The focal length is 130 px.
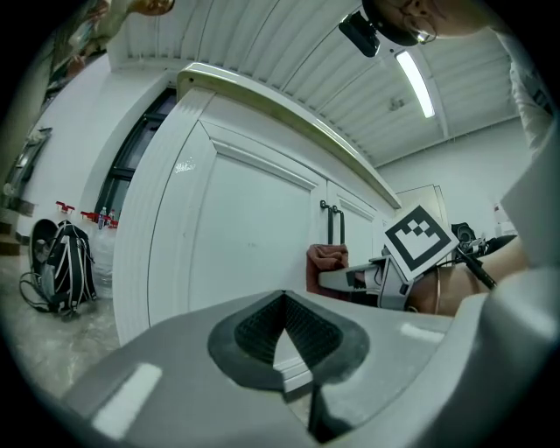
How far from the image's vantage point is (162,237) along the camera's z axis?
0.126 metres

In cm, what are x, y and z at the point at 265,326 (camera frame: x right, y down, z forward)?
(-1.1, 7.1, 7.8)

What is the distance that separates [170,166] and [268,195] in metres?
0.152

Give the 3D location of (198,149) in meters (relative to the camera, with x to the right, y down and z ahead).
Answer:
(-0.121, -0.111, 0.158)

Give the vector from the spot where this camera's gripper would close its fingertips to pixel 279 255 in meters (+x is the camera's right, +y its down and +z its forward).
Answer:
(-0.010, -0.003, 0.101)

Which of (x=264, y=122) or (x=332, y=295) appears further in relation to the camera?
(x=264, y=122)

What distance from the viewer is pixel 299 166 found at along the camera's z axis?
10.19 inches

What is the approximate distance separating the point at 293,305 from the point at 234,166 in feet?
0.661

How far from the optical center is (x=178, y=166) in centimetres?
14.2

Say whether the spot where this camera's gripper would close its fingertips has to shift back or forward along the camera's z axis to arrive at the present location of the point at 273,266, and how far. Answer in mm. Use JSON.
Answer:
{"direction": "forward", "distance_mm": 93}

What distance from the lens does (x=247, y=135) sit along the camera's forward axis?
0.203 m

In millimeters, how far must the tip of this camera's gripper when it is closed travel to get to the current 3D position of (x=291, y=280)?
115

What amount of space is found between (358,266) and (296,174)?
19.6 cm

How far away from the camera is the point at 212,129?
17.1 centimetres

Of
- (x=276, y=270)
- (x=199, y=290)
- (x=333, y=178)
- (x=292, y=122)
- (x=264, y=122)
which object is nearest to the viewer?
(x=199, y=290)

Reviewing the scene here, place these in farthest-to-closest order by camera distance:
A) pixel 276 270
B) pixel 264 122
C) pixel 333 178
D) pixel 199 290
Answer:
pixel 333 178 > pixel 264 122 > pixel 276 270 > pixel 199 290

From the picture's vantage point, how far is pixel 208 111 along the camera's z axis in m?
0.169

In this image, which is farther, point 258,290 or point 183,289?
point 258,290

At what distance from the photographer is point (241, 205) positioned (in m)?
0.189

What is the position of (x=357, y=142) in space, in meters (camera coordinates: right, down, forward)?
(1.611, -1.748, 2.285)

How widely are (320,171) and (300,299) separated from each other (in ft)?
0.925

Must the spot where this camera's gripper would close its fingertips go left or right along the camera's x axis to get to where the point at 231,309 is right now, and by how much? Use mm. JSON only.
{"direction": "left", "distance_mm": 40}

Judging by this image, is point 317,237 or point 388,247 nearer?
point 388,247

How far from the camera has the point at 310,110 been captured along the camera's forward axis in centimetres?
179.0

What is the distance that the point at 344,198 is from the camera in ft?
1.073

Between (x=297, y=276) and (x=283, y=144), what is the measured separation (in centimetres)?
25.7
